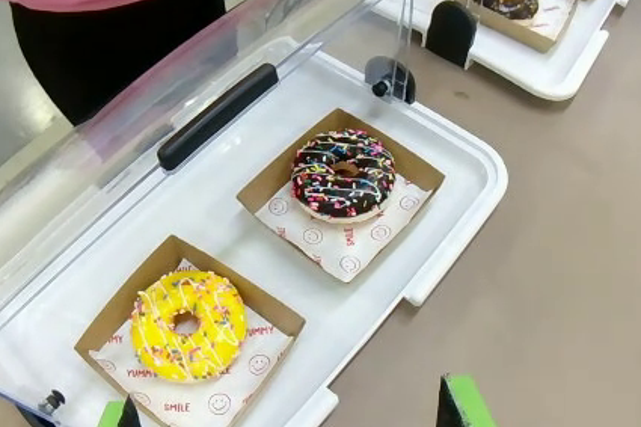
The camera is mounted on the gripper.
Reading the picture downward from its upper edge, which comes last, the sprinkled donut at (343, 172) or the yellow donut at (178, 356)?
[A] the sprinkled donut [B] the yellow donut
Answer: B
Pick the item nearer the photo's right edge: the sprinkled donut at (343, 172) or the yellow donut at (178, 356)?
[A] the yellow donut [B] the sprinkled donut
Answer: B
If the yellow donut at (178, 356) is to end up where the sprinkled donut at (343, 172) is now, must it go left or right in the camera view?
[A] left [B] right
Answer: B
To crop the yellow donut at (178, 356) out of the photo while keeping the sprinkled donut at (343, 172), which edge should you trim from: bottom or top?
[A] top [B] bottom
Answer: B
